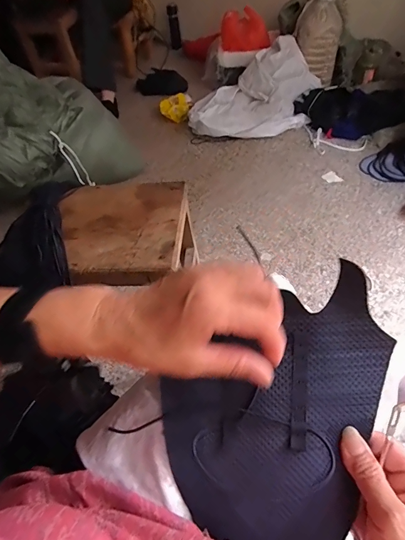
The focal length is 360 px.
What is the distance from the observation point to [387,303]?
954 mm

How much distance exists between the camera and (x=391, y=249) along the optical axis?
1065 mm

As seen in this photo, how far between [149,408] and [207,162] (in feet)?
4.02

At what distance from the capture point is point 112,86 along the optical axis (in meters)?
1.70

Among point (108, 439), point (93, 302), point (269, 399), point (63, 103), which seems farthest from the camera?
point (63, 103)

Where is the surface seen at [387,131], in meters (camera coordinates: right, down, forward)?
(0.714, -0.532, 1.369)

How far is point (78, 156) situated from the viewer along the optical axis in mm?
1160

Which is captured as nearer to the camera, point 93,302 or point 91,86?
point 93,302

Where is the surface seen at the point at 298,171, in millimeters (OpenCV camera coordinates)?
(358, -368, 1323)

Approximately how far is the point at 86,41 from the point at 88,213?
4.146ft

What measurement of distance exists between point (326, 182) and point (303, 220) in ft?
0.71

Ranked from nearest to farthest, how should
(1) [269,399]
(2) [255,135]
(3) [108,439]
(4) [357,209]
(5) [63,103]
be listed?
1. (1) [269,399]
2. (3) [108,439]
3. (5) [63,103]
4. (4) [357,209]
5. (2) [255,135]

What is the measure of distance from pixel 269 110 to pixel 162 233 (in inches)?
44.78

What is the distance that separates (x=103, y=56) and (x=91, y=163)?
80.5 centimetres

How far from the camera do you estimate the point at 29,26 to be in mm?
1410

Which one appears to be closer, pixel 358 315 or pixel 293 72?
pixel 358 315

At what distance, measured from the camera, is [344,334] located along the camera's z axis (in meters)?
0.30

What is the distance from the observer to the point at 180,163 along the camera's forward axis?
1401mm

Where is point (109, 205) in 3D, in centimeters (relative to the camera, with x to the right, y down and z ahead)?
(-17.5, -12.2, 66.7)

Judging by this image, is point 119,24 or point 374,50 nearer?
point 374,50

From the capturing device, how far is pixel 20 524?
23.8 cm

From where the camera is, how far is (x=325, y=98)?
1461mm

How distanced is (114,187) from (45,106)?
54.0 centimetres
